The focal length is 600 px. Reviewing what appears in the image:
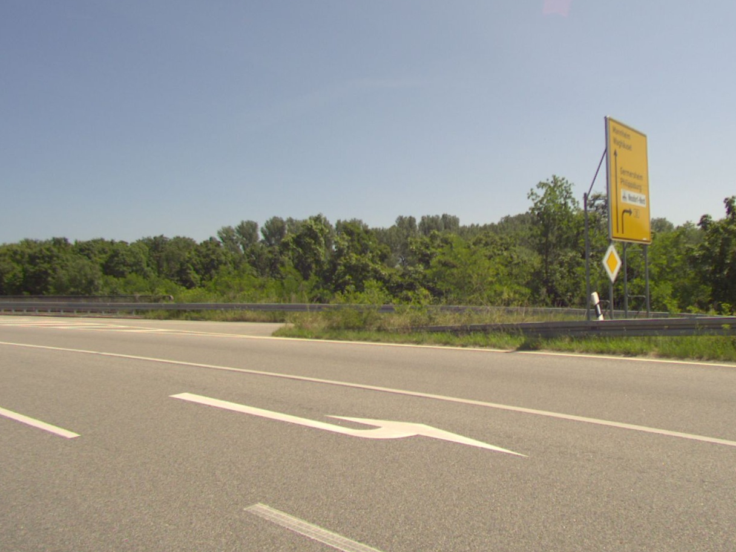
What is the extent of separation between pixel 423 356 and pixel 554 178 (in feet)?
56.4

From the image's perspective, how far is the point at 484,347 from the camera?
38.7 ft

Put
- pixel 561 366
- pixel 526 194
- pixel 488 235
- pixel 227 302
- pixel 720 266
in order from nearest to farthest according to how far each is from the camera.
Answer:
pixel 561 366, pixel 720 266, pixel 526 194, pixel 227 302, pixel 488 235

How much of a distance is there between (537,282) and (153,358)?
57.5 feet

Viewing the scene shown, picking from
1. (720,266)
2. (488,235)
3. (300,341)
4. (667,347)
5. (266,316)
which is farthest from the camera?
(488,235)

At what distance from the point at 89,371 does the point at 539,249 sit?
2009cm

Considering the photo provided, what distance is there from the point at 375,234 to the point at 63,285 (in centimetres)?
5381

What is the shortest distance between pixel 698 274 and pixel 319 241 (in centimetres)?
1999

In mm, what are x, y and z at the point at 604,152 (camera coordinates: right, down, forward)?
(4695, -2370, 11587)

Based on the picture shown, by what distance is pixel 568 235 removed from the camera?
24688 mm

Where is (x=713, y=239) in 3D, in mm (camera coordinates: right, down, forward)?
(13125, -1334, 21850)

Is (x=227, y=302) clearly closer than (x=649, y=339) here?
No

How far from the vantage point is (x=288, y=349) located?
12.8m

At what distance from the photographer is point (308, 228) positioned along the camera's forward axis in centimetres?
3358

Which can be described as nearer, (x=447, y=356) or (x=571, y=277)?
(x=447, y=356)

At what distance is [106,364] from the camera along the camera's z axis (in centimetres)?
1132

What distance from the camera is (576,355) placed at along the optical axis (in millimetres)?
10323

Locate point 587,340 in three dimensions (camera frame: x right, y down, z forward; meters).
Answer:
(4.13, 1.18, 11.05)

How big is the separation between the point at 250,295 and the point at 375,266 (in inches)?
300

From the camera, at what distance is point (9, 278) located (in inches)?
3164

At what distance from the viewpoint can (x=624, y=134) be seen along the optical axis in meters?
12.0

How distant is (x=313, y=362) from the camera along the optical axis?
10.6m

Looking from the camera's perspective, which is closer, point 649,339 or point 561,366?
point 561,366
